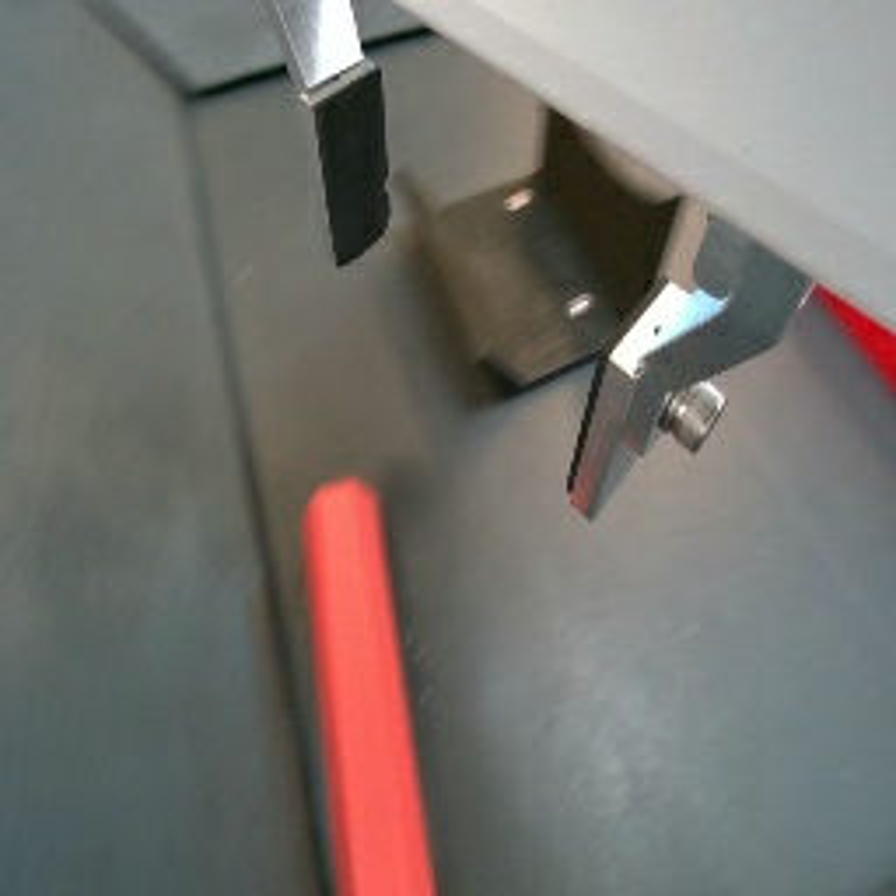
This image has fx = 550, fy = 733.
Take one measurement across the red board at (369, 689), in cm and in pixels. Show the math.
True size ≈ 3.2 cm
Edge pixels: (321, 694), (405, 686)
Apparent size = sqrt((405 - 321)^2 + (694 - 686)^2) = 84 px
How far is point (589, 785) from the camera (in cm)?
21.6
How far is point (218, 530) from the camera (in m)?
0.24
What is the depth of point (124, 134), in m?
0.34
